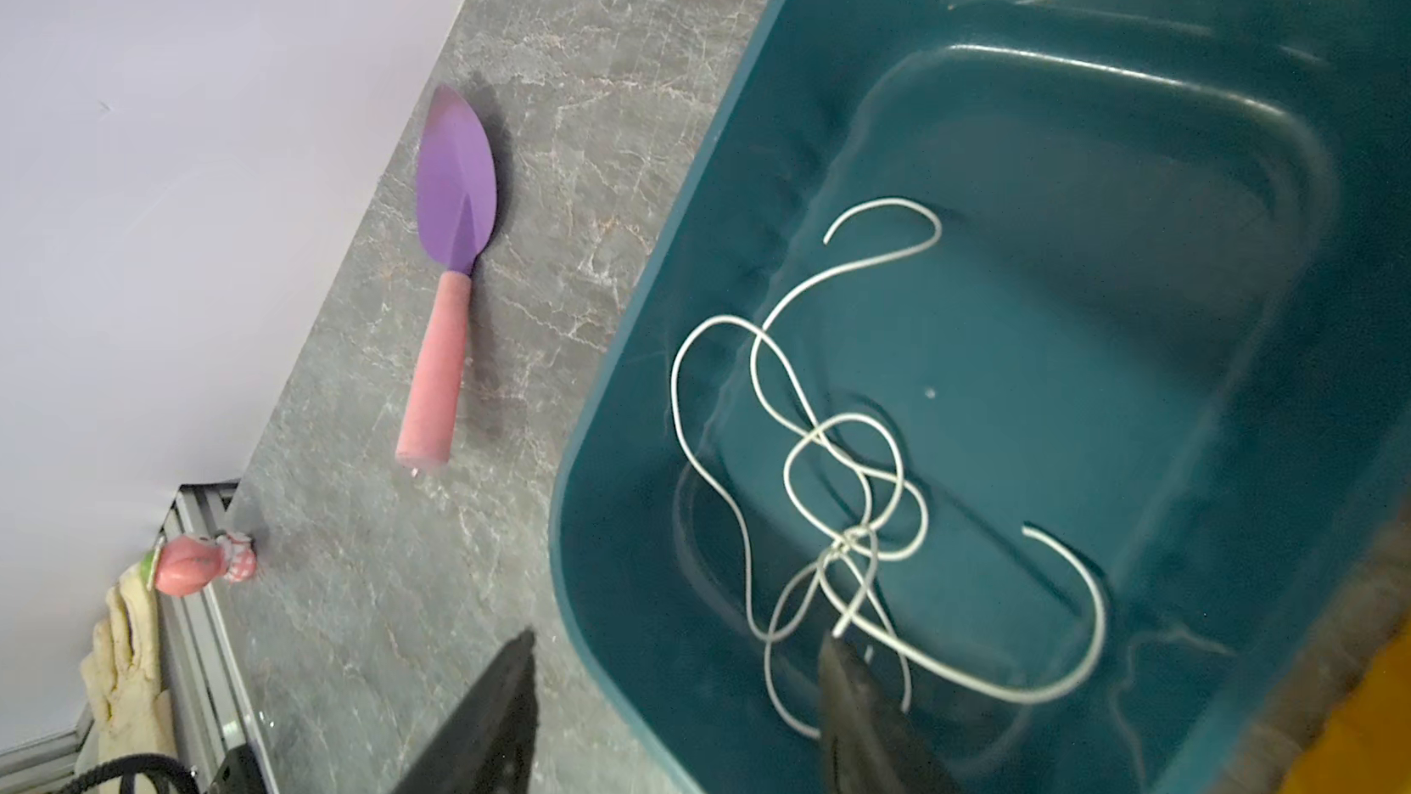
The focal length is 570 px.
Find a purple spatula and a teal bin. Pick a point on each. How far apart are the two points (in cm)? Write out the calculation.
Purple spatula: at (455, 185), depth ≈ 34.4 cm
Teal bin: at (1161, 69), depth ≈ 16.8 cm
Offset across the image ≈ 27.7 cm
Depth offset = 34.4 − 16.8 = 17.6 cm
Straight-line distance = √(offset across the image² + depth offset²) = √(27.7² + 17.6²) = 32.8 cm
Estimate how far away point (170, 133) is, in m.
0.353
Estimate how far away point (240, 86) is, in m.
0.362
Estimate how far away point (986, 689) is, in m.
0.173
